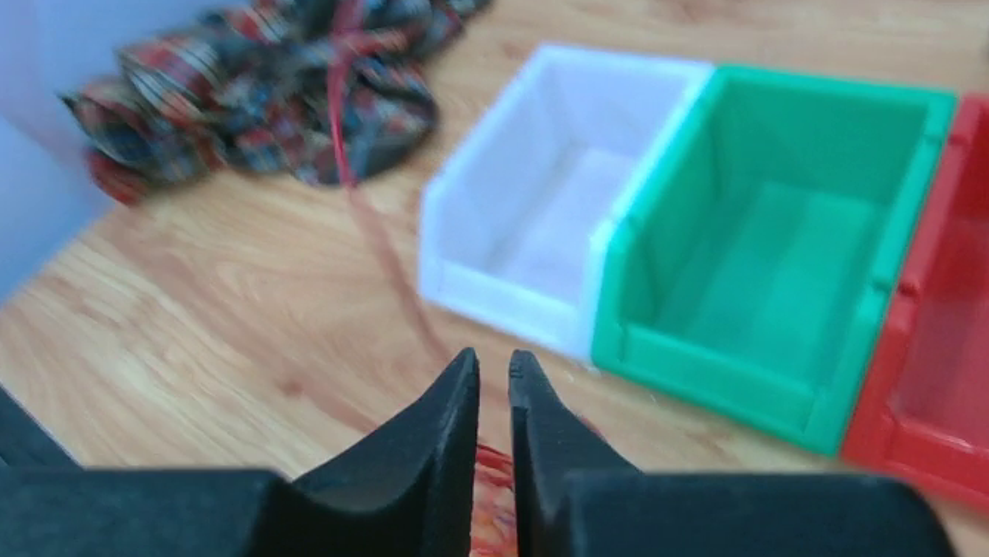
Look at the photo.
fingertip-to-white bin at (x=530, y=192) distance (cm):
30.4
